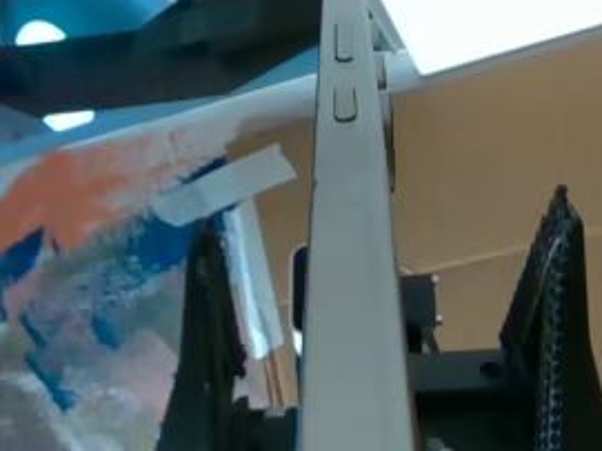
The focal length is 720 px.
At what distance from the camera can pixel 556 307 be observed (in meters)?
0.174

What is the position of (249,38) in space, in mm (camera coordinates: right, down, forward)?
(-55, -207, 813)

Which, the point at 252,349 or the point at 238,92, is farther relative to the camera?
the point at 238,92

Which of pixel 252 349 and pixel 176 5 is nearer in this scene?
pixel 176 5

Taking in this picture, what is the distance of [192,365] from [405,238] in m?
0.633

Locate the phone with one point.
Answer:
[301, 289]

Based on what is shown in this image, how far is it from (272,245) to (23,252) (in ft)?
1.119

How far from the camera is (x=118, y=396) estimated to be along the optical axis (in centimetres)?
88.6

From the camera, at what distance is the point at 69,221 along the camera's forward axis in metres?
0.937

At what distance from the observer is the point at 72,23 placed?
747 millimetres

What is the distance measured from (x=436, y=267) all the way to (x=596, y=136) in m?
0.222

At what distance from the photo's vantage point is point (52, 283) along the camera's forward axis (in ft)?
3.064

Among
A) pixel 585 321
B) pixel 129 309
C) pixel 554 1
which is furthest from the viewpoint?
pixel 129 309

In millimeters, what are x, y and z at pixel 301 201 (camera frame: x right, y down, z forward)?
(2, -28, 843)

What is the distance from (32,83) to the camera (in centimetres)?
84.8

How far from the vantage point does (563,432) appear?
0.180m

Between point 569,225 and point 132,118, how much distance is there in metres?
0.827

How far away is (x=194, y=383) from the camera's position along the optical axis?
0.191 m
